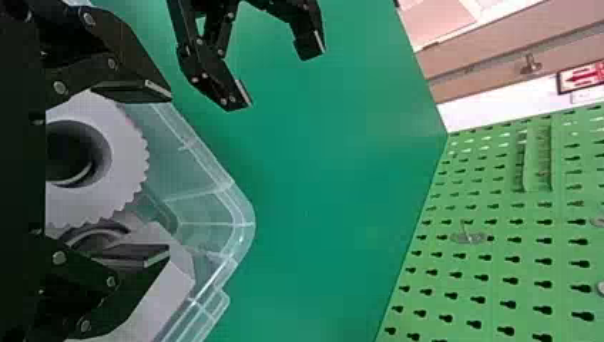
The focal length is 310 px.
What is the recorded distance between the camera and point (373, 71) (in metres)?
0.748

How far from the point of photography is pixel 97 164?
26.6 cm

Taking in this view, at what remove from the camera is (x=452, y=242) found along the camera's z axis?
714mm

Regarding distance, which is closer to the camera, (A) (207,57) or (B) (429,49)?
(A) (207,57)

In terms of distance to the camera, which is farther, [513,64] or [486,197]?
[513,64]

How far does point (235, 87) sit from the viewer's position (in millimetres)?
220

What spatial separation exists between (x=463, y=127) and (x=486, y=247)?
2.620 ft

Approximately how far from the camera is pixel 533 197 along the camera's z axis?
69.0 centimetres

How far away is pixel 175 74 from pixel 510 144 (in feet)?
2.892

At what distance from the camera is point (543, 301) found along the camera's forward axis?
52.1cm

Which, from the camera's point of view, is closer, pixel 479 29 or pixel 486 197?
pixel 486 197

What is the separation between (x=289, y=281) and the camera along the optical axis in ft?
1.619

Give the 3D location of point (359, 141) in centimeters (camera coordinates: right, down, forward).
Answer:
(12.4, -7.0, 67.7)

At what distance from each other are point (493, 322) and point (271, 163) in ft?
1.574

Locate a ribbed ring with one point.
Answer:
(128, 153)

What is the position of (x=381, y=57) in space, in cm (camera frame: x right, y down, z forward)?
(19.8, -29.6, 78.1)

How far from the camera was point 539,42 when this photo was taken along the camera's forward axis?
1.281m

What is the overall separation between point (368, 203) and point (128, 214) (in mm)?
492
